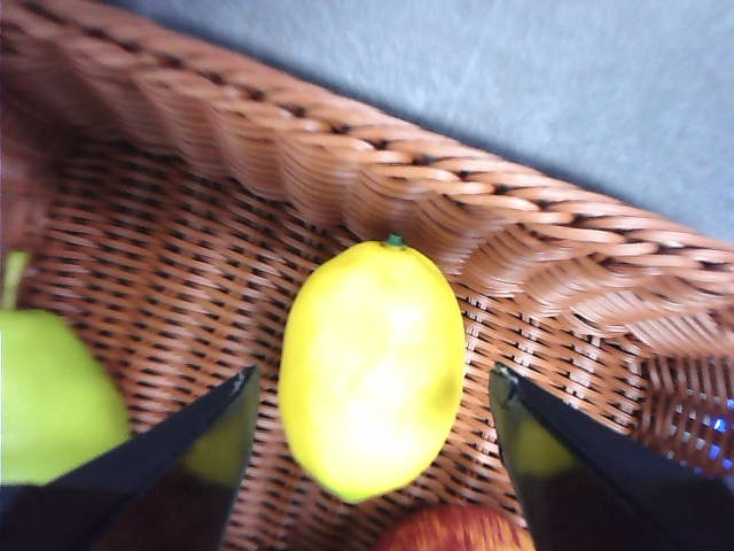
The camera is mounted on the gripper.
How far away from the viewer does the lemon @ (369, 370) sit, in cm? Answer: around 14.1 cm
How far from the lemon @ (369, 370) is the point at (240, 356), in cm? Answer: around 8.0 cm
the depth at the point at (516, 293), in cm? Answer: around 18.7 cm
